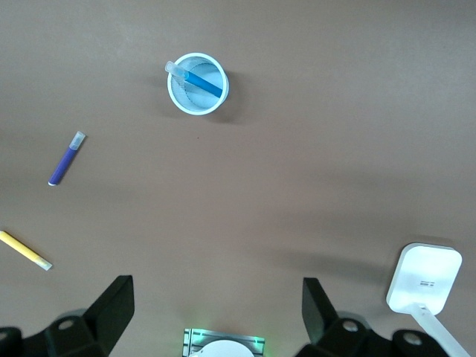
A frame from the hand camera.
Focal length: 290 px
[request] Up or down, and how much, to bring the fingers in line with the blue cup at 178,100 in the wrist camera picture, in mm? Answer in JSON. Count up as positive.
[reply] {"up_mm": 149}
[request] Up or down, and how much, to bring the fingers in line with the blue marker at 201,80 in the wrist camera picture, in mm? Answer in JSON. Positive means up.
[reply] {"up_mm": 182}
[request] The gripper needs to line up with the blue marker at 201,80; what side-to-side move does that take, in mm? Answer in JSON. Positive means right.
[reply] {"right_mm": -48}
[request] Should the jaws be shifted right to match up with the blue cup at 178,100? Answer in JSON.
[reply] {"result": false}
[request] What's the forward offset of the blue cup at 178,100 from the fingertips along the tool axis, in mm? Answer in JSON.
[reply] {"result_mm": 310}
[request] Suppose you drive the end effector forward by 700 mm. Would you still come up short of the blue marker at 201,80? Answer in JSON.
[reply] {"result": false}
